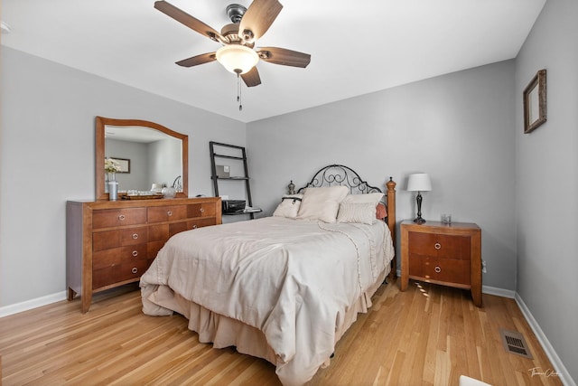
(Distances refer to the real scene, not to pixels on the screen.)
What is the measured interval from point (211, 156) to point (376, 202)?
8.84 ft

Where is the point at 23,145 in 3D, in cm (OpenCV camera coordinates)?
(-256, -46, 234)

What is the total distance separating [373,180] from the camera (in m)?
3.32

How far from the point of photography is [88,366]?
1.58 m

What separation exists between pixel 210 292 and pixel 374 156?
2637mm

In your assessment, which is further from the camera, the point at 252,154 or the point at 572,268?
the point at 252,154

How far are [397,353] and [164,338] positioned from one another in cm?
172

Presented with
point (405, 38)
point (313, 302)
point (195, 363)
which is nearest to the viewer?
point (313, 302)

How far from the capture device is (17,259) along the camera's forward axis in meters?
2.31

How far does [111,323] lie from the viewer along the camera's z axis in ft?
6.88

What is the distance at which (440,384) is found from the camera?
1403 mm

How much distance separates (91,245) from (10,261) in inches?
28.7

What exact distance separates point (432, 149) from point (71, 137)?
4071 millimetres

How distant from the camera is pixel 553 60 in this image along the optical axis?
5.35 feet

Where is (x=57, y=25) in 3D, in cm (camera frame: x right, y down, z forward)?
(-189, -136, 199)

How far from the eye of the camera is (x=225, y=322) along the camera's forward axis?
1691 mm

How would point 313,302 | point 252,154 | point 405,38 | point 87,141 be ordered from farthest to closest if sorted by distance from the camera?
point 252,154 → point 87,141 → point 405,38 → point 313,302

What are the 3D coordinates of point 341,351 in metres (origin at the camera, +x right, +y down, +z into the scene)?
(0.37, 1.11, 1.70)

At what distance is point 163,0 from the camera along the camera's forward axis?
1462mm

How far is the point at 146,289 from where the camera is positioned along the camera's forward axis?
7.21 feet

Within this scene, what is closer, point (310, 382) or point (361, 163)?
point (310, 382)

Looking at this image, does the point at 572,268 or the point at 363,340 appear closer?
the point at 572,268

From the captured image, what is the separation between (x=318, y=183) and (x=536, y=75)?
2.55 m
